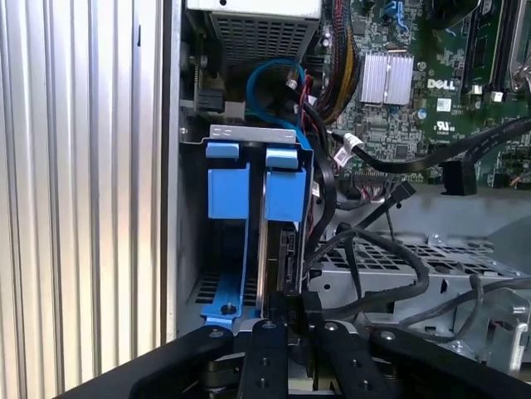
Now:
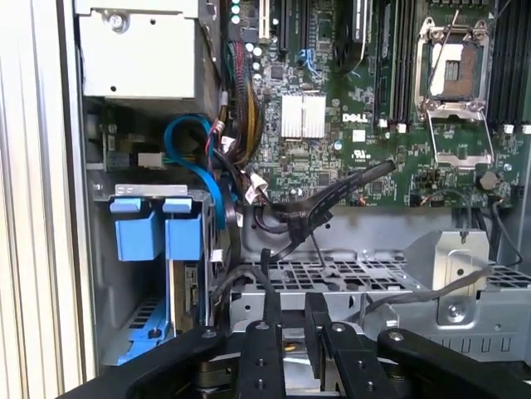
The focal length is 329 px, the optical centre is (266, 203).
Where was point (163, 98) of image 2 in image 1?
[281, 18]
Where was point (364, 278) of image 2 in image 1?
[449, 262]
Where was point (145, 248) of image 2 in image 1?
[239, 204]
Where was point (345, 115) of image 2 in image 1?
[431, 81]
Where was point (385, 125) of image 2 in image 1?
[479, 92]
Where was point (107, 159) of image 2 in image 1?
[198, 96]
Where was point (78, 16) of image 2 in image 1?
out of view
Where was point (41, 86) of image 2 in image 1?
[95, 35]
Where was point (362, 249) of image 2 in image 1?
[434, 234]
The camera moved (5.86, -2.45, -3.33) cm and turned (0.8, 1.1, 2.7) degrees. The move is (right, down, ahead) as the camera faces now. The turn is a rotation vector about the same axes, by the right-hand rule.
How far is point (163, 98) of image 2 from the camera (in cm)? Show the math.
Same point in image 1: (281, 18)
Lens distortion: small
Without the rotation = (281, 18) rotated by (-0.8, -1.1, -2.7) degrees = (266, 24)
Shift in x = 266 − 163 = 103 px
Pixels from centre = 266 − 266 = 0 px
Depth = (focal length × move right − pixels from centre × move ahead) ÷ shift = (329 × 5.86 − 0 × (-3.33)) ÷ 103 = (1927.94 − 0) ÷ 103 = 1927.94 ÷ 103 = 18.7 cm
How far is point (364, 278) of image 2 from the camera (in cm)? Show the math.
Same point in image 1: (449, 262)
Lens distortion: small
Without the rotation = (449, 262) rotated by (-0.8, -1.1, -2.7) degrees = (444, 258)
Shift in x = 444 − 364 = 80 px
Pixels from centre = 444 − 266 = 178 px
Depth = (focal length × move right − pixels from centre × move ahead) ÷ shift = (329 × 5.86 − 178 × (-3.33)) ÷ 80 = (1927.94 − (-592.74)) ÷ 80 = 2520.68 ÷ 80 = 31.5 cm
